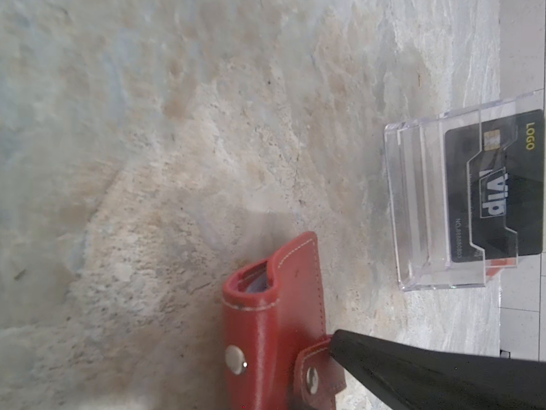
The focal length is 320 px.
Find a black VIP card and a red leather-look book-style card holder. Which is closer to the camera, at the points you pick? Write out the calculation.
Black VIP card: pixel (496, 150), depth ≈ 20.0 cm
Red leather-look book-style card holder: pixel (257, 312), depth ≈ 8.5 cm
Depths: 8.5 < 20.0
Closer to the camera: red leather-look book-style card holder
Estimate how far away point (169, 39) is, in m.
0.093
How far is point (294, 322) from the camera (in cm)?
11.4
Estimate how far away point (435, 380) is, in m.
0.105
